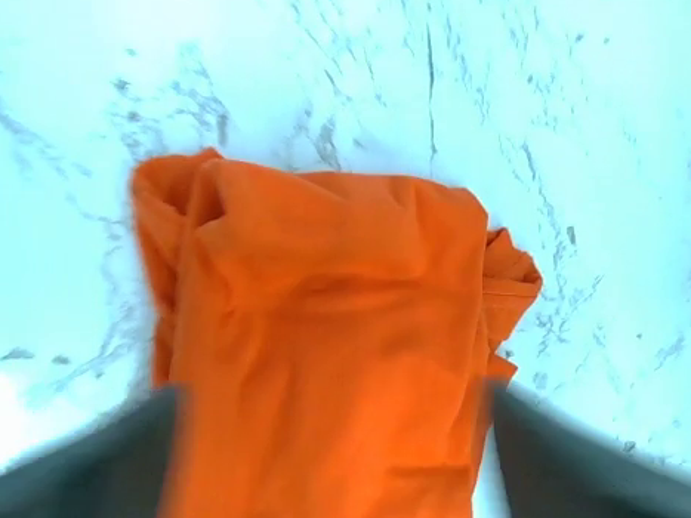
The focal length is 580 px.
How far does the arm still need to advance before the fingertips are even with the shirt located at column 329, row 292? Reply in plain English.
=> Counting only the direction the gripper points, the shirt located at column 329, row 292 is ahead of the jaw tips by 13.6 centimeters.
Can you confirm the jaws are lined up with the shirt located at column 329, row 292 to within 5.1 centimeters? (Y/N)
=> N
